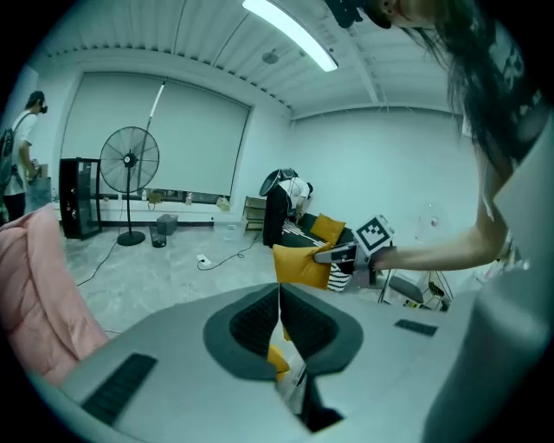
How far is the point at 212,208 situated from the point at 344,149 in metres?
2.634

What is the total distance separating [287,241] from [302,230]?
40.7cm

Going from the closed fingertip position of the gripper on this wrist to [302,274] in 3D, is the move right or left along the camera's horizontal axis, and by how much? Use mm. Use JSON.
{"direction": "right", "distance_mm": 59}

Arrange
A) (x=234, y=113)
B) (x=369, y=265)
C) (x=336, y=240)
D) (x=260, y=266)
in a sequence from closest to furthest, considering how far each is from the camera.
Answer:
(x=369, y=265) < (x=260, y=266) < (x=336, y=240) < (x=234, y=113)

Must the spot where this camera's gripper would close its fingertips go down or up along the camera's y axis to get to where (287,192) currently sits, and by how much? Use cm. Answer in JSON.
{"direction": "up", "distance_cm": 44.6}

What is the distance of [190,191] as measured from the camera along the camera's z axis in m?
2.114

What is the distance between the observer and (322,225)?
6.662ft

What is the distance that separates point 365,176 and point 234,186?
2371 millimetres

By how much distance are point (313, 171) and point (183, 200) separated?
8.286ft

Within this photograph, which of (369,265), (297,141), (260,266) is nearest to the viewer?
(369,265)

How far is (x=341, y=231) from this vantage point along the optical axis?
1805mm

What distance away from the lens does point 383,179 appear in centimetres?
150.3

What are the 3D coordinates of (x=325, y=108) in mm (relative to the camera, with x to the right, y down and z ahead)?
(945, -2174, 1967)

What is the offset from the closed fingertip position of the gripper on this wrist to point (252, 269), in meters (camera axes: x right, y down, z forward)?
(-0.300, 0.527, 1.368)

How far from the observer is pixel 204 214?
221.0 centimetres

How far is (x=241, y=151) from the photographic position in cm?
235.6

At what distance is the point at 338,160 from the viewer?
2.003 meters

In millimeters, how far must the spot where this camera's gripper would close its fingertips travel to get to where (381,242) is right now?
226

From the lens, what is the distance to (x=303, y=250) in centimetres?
34.9

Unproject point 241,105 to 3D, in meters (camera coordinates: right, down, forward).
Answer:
(-0.718, -2.324, 2.052)

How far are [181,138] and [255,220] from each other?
6.901 ft

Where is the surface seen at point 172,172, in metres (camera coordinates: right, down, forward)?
(-1.780, -0.826, 1.803)

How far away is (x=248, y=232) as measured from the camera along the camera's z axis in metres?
2.566

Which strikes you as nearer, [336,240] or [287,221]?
[336,240]

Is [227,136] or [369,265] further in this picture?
[227,136]

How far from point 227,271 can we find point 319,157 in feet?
7.839

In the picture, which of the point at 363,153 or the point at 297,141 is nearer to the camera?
the point at 363,153
